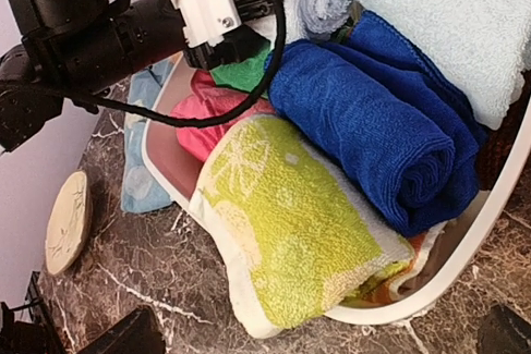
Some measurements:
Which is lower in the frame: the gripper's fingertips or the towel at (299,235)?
In the frame, the gripper's fingertips appear lower than the towel at (299,235).
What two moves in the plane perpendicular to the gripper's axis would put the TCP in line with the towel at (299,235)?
It's 0.4 inches to the left and 1.2 inches down.
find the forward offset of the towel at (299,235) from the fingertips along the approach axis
Approx. 3.1 inches.
